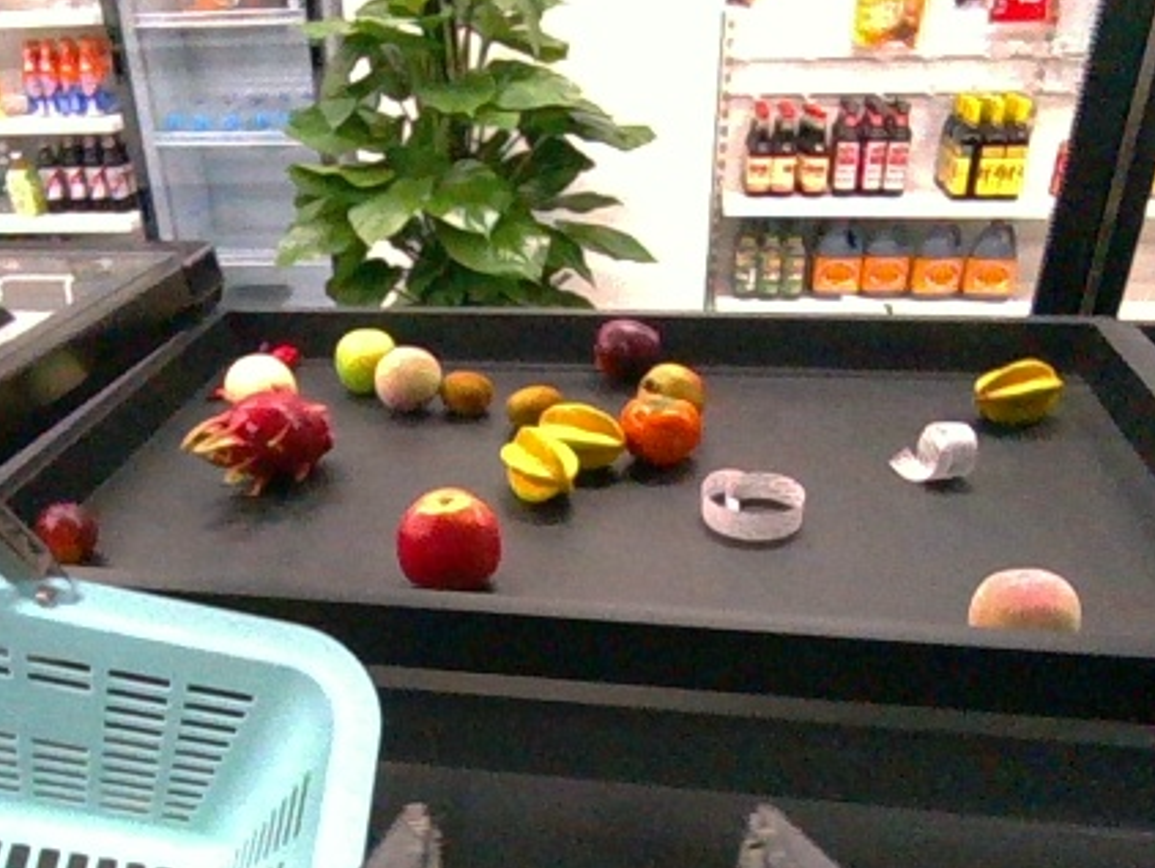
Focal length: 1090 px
Operator: If the photo is rotated 180 degrees, on which side of the dragon fruit at (x=261, y=436) does the red apple appear, right or left?
A) left
B) right
Robot: A)
Operator: Where, left or right, would the tape roll be in a left-right mirrored copy of the picture?
A) right
B) left
Robot: B)
Operator: For someone facing the camera, would it be right to tell them the tape roll is on their left compared to the dragon fruit at (x=261, y=436)?
A) yes
B) no
Robot: A)
